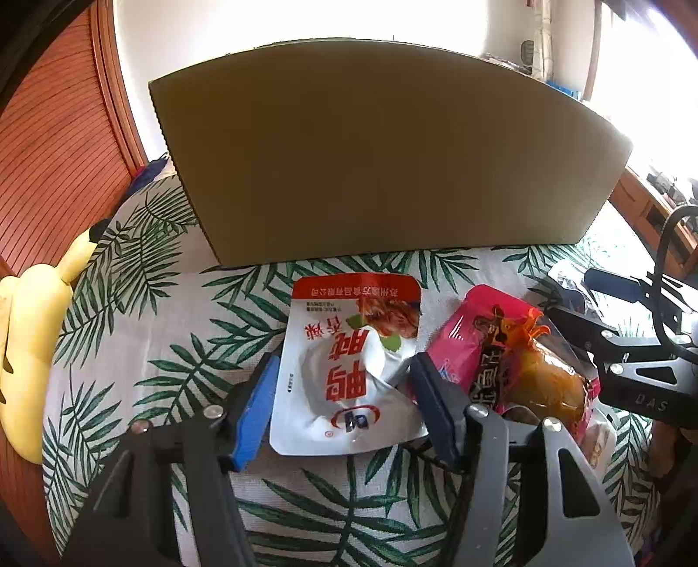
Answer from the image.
Input: What's the depth to point [381, 319]? Give it in cm.
Output: approx. 12.0 cm
Input: How far do you reckon point [339, 70] is from point [315, 448]? Give it in cm.
Output: approx. 14.4 cm
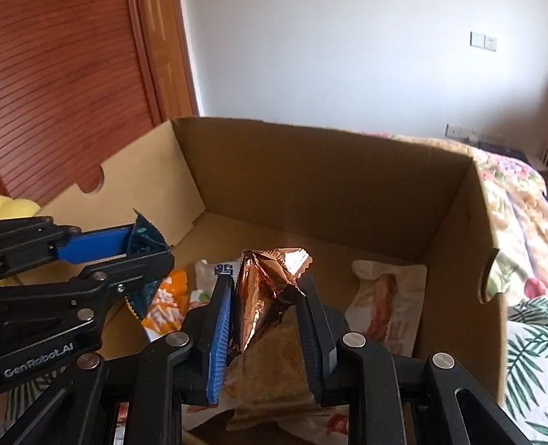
Input: What's the depth to point [201, 263]? Give it in cm.
Output: approx. 28.6 cm
Input: How far do you reckon point [201, 263] is from point [430, 58]? Give it in cm.
Output: approx. 171.3 cm
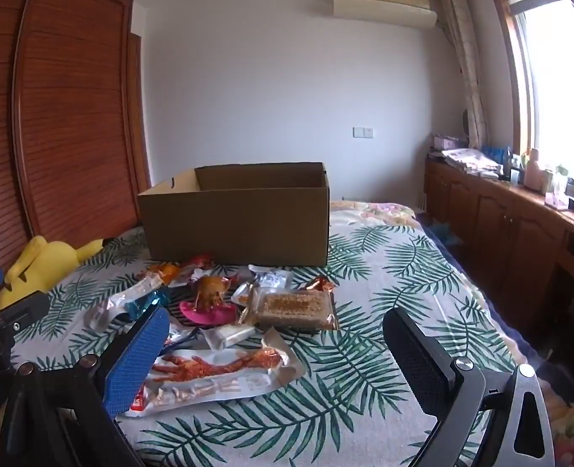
Input: What's the depth to point [380, 151]? Give it in cm.
Output: approx. 200.6 cm
Input: How far do you reckon point [360, 94] is from point [113, 113]? Give it in cm.
Output: approx. 177.2 cm
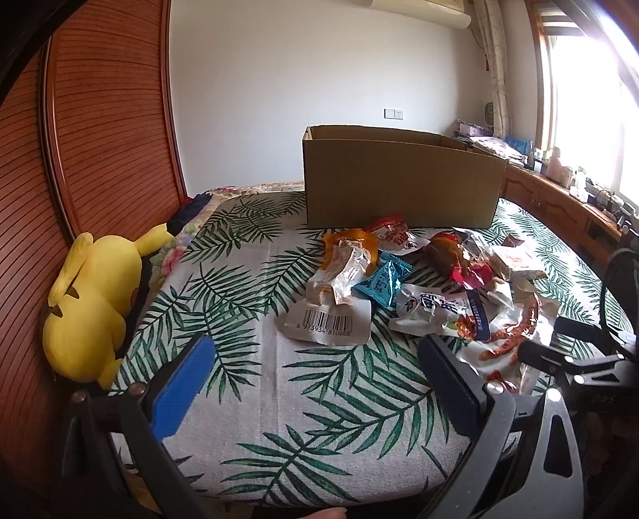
Input: What's the depth to point [258, 60]? Give it in cm.
Output: approx. 140.0 cm
Input: How far do you reckon point [381, 82] is from point [191, 303]? Give it in cm.
Output: approx. 214.3 cm
